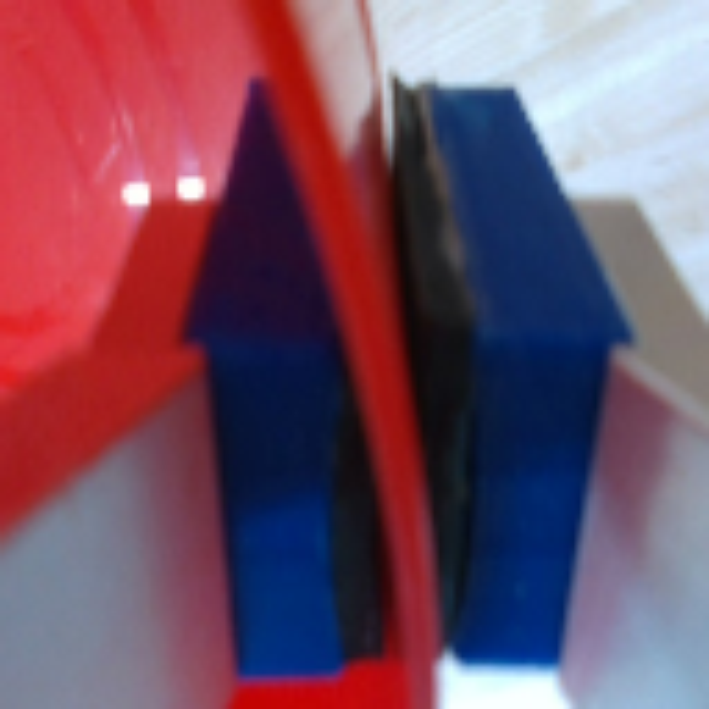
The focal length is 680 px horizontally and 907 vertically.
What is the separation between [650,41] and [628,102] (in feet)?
0.053

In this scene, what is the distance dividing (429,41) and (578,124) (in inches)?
2.32

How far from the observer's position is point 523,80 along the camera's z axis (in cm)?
23.3

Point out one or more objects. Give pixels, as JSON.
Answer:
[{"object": "bowl", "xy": [113, 252]}]

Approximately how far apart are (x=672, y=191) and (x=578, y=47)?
59mm

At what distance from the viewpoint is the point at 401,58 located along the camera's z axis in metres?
0.227

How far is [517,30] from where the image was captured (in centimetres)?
22.6

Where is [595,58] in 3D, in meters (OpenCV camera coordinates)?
(0.081, -0.074, 0.232)

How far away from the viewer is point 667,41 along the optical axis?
23.2cm

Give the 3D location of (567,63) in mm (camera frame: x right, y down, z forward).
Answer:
(71, -73, 232)

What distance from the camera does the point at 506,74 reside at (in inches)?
9.14

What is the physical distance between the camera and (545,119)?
0.240 m

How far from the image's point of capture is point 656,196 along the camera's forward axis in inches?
10.10

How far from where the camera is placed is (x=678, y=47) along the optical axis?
23.3cm
